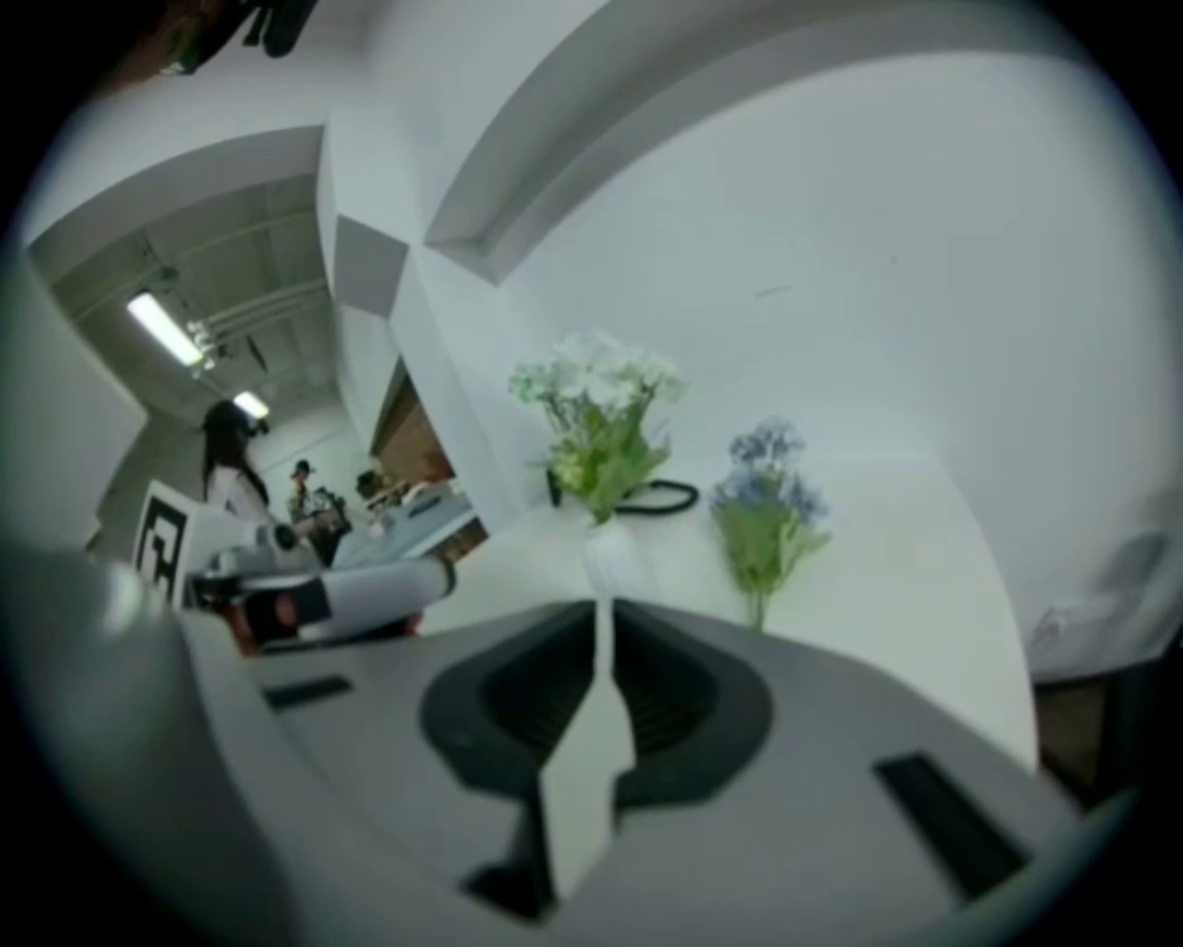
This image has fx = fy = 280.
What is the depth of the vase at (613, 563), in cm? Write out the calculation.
Physical span ≈ 5.5 cm
Opposite edges: (586, 574), (641, 553)
Apparent span = √((641 - 586)² + (574 - 553)²) = 59 px
Distance = focal length × physical span / apparent span = 280 × 5.5 / 59 = 26.1 cm
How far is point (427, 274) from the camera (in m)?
0.529
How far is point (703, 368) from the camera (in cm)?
43.9
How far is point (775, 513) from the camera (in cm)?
22.5
